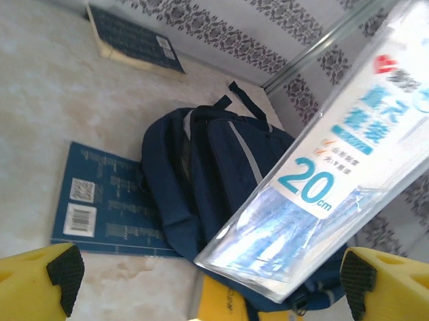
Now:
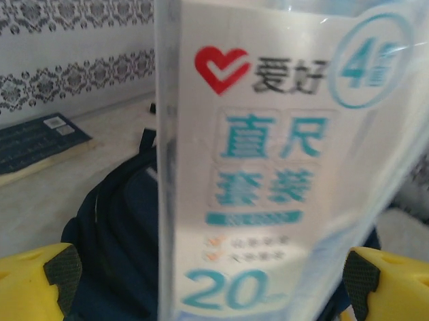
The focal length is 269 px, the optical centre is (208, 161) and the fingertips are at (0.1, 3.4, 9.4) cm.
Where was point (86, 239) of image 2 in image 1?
[175, 137]
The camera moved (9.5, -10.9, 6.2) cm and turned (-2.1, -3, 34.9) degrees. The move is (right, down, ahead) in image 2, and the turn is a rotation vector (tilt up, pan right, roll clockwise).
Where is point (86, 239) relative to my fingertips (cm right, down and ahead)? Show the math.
In image 1: (175, 137)
Lens distortion: small
Corrected for the turn = (175, 137) rotated by (2.1, 3, -34.9) degrees = (178, 147)
Parallax in x = 178 - 86 = 92 px
Pixels from centre = 178 - 208 = -30 px
Depth = (focal length * move right - pixels from centre * move ahead) / parallax = (269 * 9.5 - (-30) * 6.2) / 92 = (2555.5 - (-186)) / 92 = 2741.5 / 92 = 29.8 cm
Right of the camera ~ -13.8 cm
Down from the camera ~ 8.8 cm
Offset = (right, down, depth) - fingertips = (-13.8, 8.8, 29.8) - (0.1, 3.4, 9.4) = (-13.9, 5.4, 20.4) cm
Between the fingers? no
